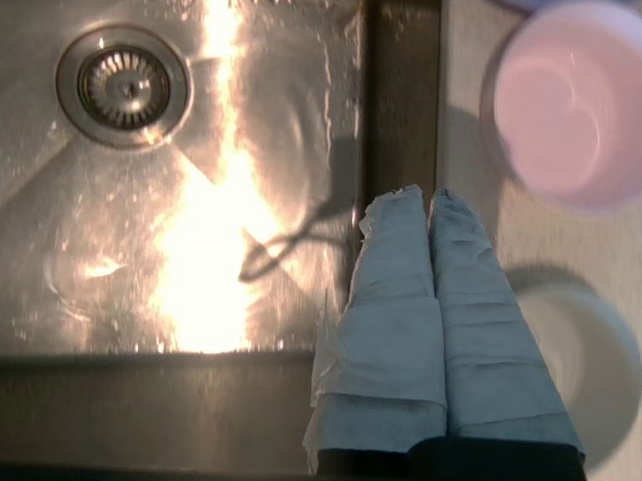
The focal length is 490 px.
Is the distance from the camera to pixel (98, 162) greater than the distance to the matte pale pink round bowl at (588, 103)?

yep

Is pixel (155, 403) more in the foreground than pixel (591, 191)?

nope

Compare the depth of pixel (573, 3) and pixel (324, 191); which is closer to the camera? Tell me briefly.

The closer one is pixel (573, 3).

What distance is pixel (336, 196) from the camera at? Measure in millimetres. Tell me briefly.

The depth is 535 mm.

Are the camera and pixel (465, 47) separated by more than 490 mm?

nope

